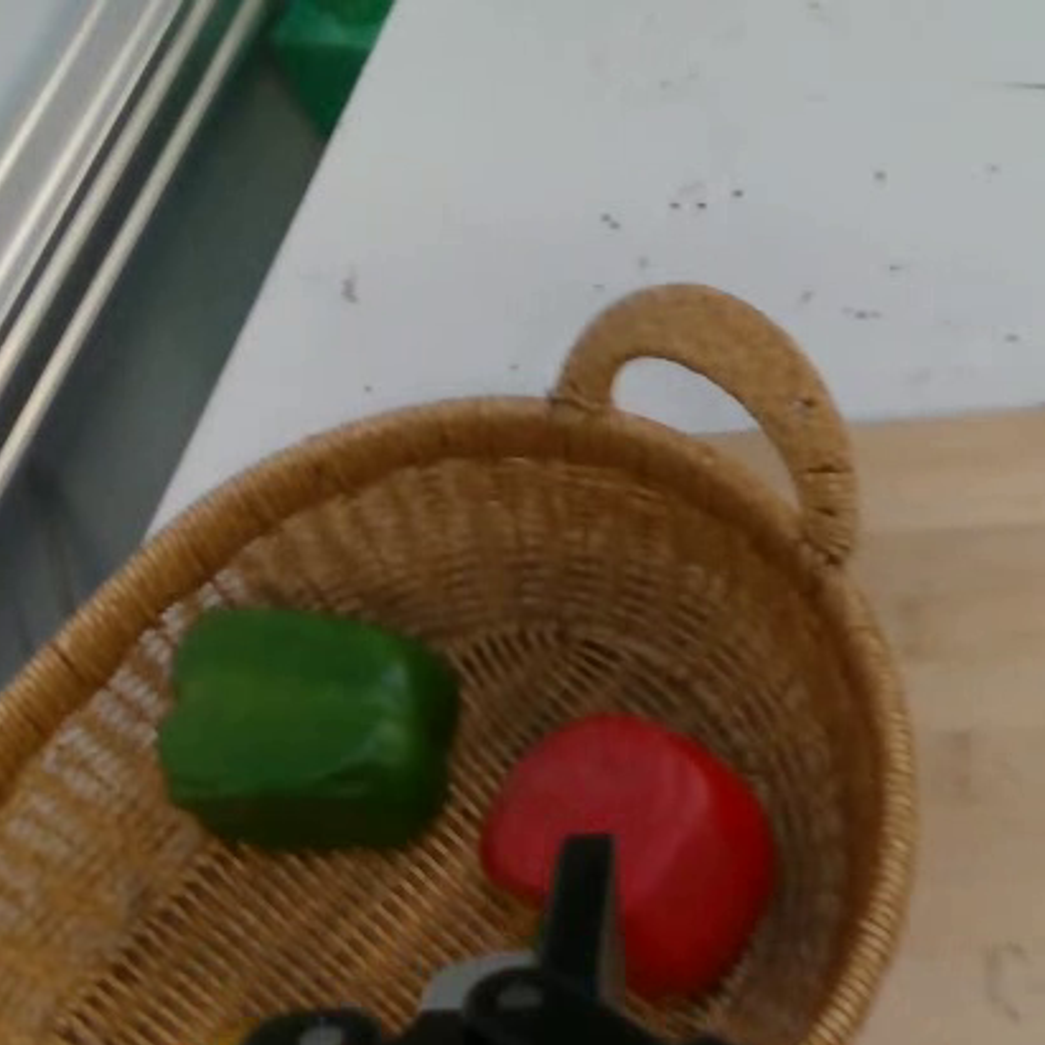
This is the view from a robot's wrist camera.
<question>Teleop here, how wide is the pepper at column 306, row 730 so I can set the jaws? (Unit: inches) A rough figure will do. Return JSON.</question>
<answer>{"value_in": 3}</answer>
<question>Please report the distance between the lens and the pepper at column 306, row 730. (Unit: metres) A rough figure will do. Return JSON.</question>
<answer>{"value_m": 0.45}</answer>
